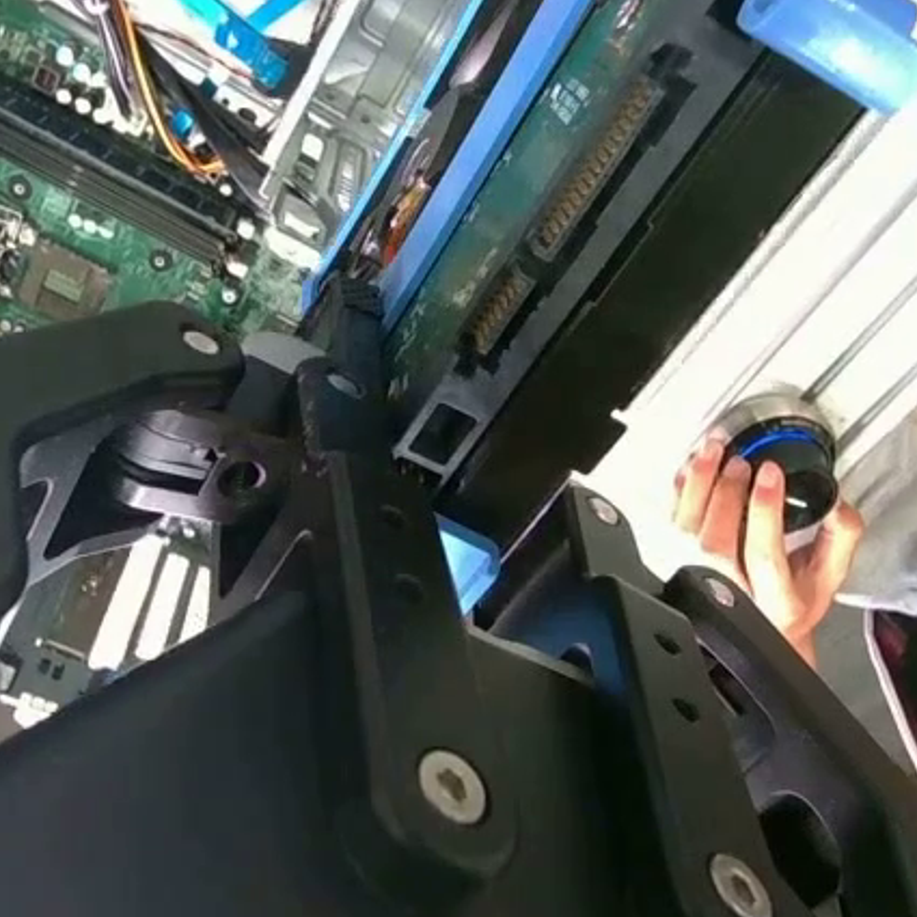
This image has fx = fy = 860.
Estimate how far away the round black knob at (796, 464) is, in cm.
45.8
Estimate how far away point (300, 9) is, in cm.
36.3
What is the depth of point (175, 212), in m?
0.41
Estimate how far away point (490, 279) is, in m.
0.12
